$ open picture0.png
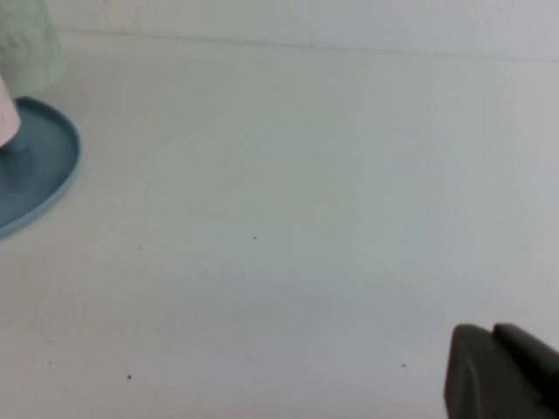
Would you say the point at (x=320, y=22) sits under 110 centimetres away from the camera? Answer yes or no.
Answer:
Yes.
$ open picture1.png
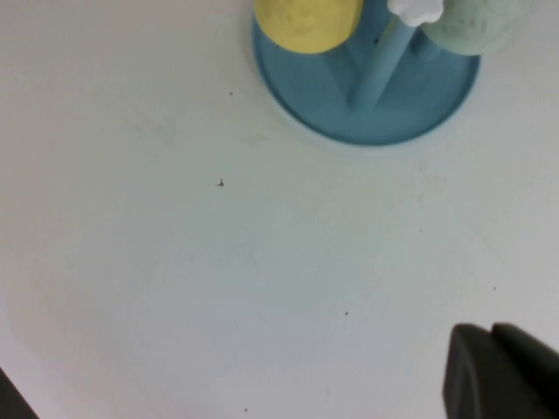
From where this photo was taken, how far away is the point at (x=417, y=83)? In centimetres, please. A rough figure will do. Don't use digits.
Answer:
Forty-four centimetres.
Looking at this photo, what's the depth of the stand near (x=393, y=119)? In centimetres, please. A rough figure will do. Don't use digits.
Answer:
Forty-three centimetres.
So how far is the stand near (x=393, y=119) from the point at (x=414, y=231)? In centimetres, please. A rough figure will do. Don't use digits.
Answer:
Nine centimetres.
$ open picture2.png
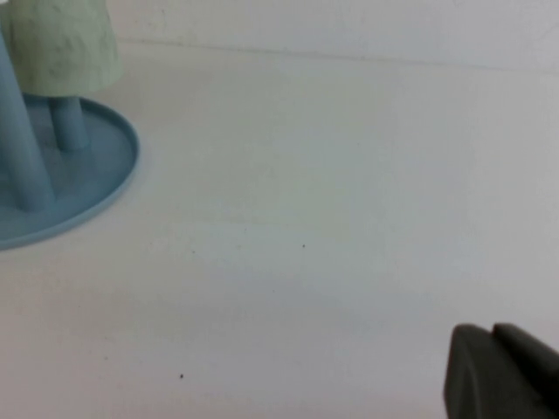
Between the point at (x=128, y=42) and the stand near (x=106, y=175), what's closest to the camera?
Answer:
The stand near (x=106, y=175).
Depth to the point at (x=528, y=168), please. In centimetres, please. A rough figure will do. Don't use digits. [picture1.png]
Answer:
Forty-four centimetres.
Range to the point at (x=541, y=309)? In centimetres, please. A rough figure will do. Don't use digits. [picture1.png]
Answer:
Forty-two centimetres.
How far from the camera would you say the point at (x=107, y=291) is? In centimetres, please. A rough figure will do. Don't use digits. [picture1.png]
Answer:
Thirty-nine centimetres.
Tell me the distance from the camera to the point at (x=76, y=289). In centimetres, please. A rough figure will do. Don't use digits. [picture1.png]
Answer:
Thirty-nine centimetres.
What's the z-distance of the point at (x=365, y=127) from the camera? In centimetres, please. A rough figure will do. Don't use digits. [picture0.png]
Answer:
Forty-six centimetres.
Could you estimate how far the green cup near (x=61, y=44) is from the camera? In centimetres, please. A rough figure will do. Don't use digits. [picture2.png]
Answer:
Thirty-four centimetres.
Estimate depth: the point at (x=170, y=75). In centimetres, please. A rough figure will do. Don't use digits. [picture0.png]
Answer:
Fifty centimetres.
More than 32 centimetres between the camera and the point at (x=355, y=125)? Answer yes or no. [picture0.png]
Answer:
Yes.
